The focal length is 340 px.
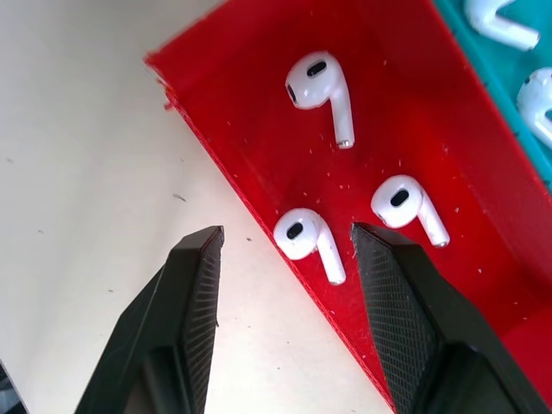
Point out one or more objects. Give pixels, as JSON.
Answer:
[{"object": "red tray", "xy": [484, 155]}]

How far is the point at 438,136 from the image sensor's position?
12.3cm

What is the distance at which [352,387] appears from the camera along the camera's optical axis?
132 millimetres

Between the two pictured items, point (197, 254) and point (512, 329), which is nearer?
point (197, 254)

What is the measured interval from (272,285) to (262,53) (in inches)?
3.31

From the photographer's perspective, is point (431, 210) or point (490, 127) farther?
point (431, 210)

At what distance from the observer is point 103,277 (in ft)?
0.429

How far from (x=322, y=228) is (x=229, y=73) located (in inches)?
2.49

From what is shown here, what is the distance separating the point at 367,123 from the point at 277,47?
42 millimetres

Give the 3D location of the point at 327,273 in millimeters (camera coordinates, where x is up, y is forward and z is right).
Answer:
(-23, 119, 19)

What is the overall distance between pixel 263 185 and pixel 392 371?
0.073 metres

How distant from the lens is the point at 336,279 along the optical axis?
0.118m

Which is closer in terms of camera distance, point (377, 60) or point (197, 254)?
point (197, 254)

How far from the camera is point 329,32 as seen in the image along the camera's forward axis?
11.8 centimetres

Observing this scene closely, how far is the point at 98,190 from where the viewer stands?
5.04 inches

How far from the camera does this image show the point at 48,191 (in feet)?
0.420

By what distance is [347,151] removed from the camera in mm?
124

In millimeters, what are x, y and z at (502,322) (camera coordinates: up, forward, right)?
(-44, 129, 88)
